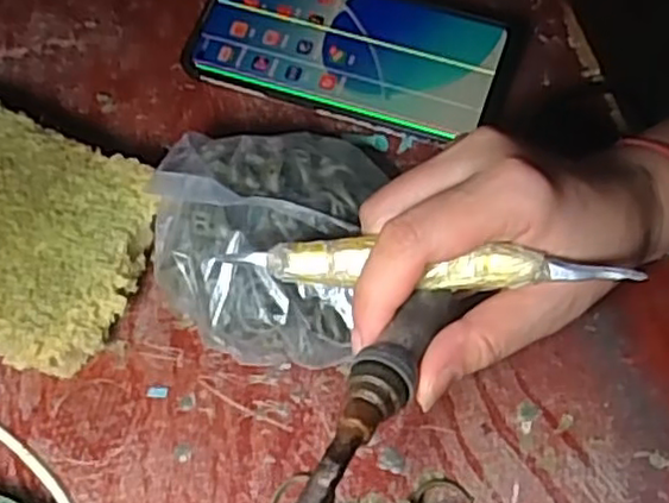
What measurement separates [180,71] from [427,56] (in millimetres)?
130

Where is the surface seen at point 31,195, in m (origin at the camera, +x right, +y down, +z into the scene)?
(-0.126, -0.023, 0.353)

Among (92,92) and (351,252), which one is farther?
(92,92)

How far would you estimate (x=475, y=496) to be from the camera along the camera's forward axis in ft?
1.042

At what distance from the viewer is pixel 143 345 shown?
0.363 m

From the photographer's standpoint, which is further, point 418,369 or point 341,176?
point 341,176

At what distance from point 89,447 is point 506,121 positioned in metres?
0.250

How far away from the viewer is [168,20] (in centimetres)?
45.2

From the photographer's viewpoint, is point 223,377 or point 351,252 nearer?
point 351,252

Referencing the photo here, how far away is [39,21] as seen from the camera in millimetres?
457

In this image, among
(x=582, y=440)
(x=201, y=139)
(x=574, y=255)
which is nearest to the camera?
(x=574, y=255)

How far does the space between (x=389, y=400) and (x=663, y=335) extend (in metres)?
0.161

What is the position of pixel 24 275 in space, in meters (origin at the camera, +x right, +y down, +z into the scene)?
(-0.125, 0.010, 0.341)

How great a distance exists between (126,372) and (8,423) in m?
0.050

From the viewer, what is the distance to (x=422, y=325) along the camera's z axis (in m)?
0.270

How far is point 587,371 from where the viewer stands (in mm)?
337

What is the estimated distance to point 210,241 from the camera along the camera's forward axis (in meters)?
0.331

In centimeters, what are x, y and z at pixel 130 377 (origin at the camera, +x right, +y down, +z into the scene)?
(-8.8, 5.5, 35.7)

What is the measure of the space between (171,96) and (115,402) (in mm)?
163

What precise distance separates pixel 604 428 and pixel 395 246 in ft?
0.450

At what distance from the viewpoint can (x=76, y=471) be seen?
0.339m

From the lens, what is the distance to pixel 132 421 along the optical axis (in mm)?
347

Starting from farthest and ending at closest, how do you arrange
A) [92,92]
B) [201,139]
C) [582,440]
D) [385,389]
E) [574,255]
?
[92,92], [201,139], [582,440], [574,255], [385,389]
